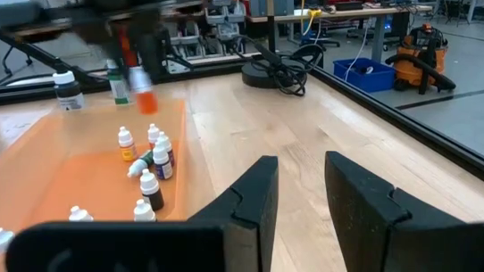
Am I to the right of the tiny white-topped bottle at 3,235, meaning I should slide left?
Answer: yes
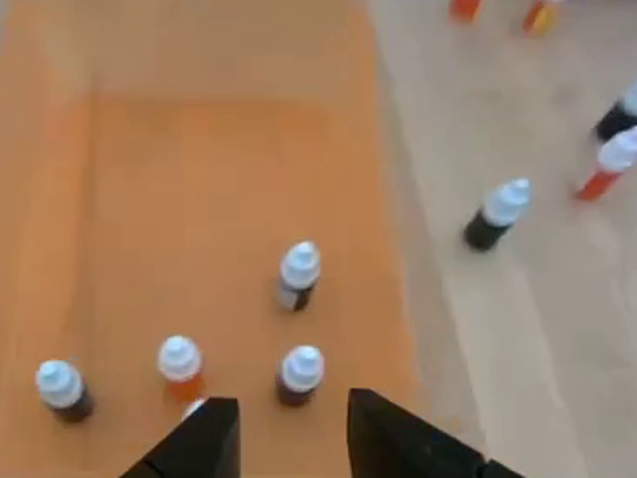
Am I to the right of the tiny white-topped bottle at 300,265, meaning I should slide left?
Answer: no
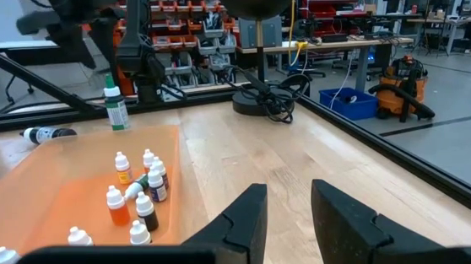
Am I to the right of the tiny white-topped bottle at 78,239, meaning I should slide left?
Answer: yes
